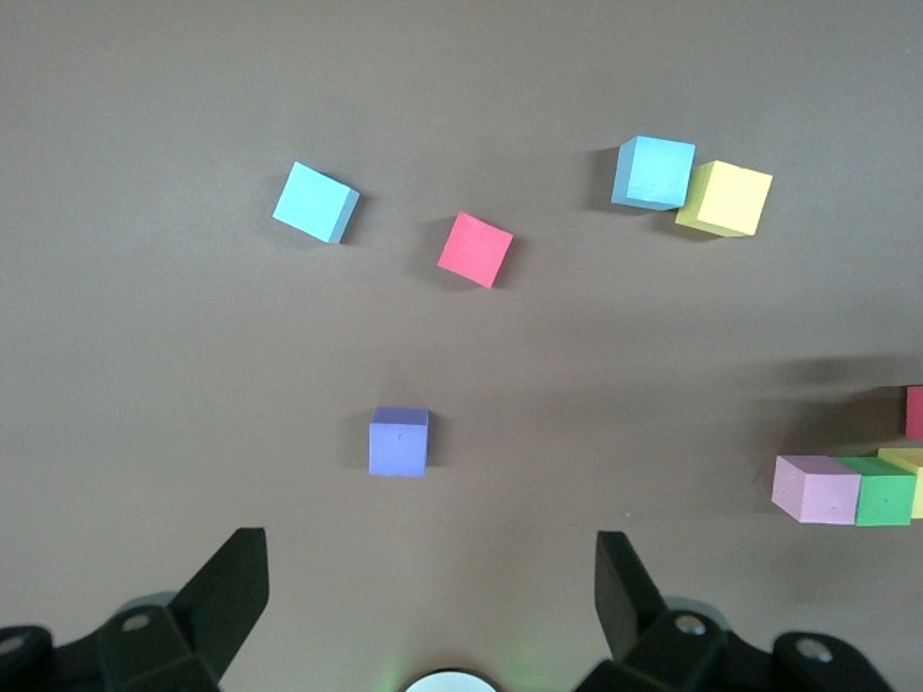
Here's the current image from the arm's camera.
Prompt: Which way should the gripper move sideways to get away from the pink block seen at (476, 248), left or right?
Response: left

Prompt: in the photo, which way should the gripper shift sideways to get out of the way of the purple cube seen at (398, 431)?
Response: right

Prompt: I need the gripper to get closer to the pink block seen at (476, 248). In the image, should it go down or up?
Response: up

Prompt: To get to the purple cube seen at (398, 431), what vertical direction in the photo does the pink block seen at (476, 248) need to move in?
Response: down

